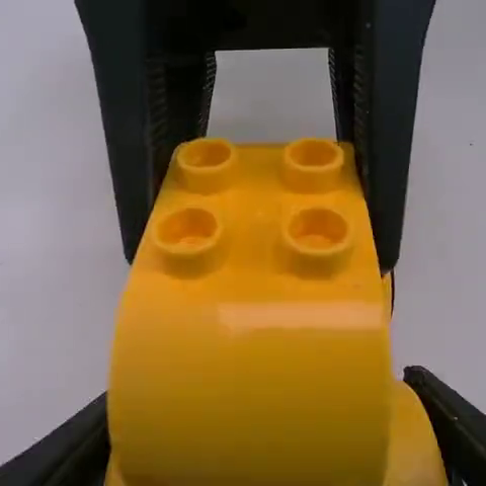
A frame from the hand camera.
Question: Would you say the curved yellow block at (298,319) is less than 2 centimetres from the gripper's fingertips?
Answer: no

